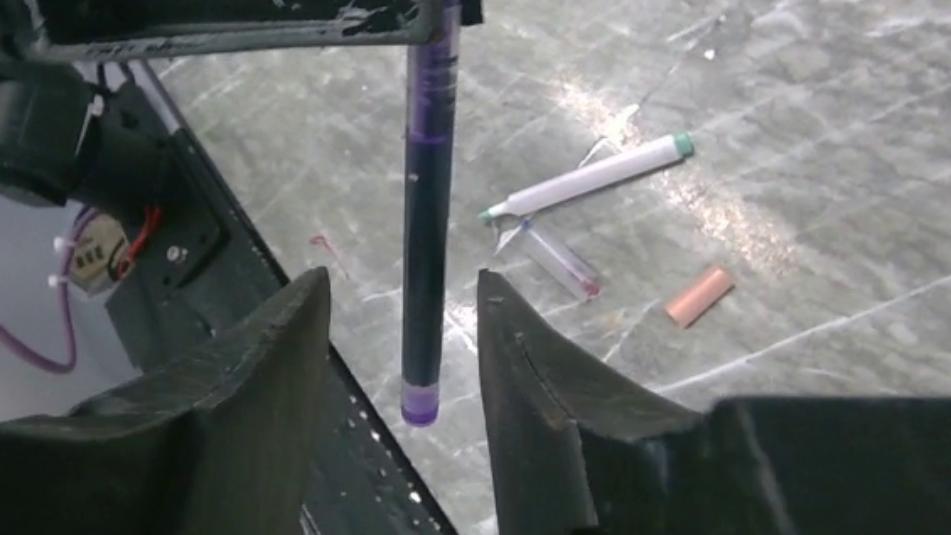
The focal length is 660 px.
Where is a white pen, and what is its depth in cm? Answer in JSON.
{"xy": [668, 149], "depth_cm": 31.7}
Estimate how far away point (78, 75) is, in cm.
41.8
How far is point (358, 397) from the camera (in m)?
0.37
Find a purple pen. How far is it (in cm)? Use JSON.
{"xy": [432, 63], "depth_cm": 12.1}
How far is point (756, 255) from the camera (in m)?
0.29
